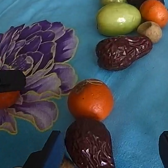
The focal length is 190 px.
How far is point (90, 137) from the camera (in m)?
0.117
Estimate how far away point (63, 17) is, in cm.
25.2
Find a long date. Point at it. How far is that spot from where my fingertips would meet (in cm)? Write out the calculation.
Where the fingertips would meet: pixel (111, 138), depth ≈ 12.9 cm
Long date: pixel (124, 51), depth ≈ 16.5 cm
Forward = object depth - fingertip depth = 16.5 - 12.9 = 3.6 cm
Right of the fingertips ≈ 1.1 cm
Down from the fingertips ≈ -6.6 cm
Straight-line distance = √(forward² + right² + down²) = √(3.6² + 1.1² + (-6.6)²) = 7.6 cm
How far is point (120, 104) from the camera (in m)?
0.155
